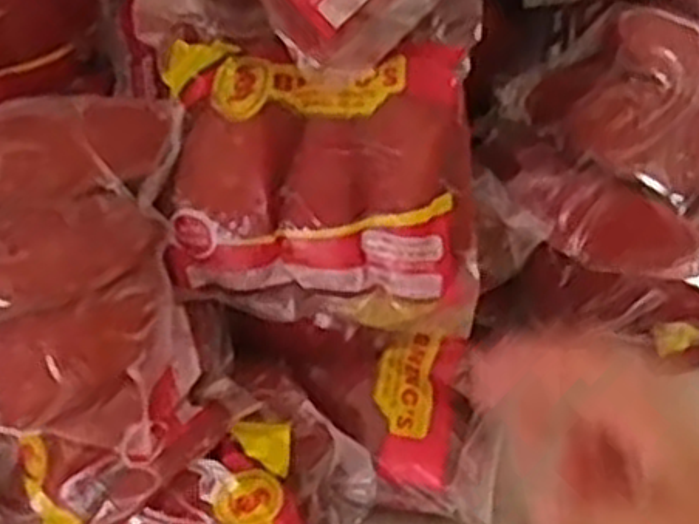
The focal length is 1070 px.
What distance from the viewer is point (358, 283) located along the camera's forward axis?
1.432 ft

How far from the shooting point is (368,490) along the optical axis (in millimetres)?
460

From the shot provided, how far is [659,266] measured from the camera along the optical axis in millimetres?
458

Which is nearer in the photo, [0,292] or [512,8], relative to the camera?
[0,292]

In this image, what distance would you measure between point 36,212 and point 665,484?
0.827ft

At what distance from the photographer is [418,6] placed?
40.7 cm

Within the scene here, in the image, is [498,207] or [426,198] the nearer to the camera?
[426,198]

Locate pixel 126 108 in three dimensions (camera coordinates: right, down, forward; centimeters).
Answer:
(-8.5, -6.0, 42.7)

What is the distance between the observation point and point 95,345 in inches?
16.60

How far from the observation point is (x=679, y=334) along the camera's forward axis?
1.667 ft

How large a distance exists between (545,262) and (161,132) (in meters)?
0.188

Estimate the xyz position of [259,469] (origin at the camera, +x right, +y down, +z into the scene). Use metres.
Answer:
(-0.036, 0.085, 0.447)

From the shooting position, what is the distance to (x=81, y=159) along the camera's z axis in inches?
16.53

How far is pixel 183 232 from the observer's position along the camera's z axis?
0.438m

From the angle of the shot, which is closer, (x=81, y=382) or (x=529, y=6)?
(x=81, y=382)

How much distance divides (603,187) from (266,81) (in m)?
0.149

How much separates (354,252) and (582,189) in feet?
0.336

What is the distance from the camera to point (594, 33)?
47.1 centimetres

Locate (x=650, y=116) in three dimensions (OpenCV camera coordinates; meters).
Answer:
(0.139, -0.067, 0.477)

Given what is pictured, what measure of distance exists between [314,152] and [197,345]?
98 mm

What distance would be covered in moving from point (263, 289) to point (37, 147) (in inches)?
4.04
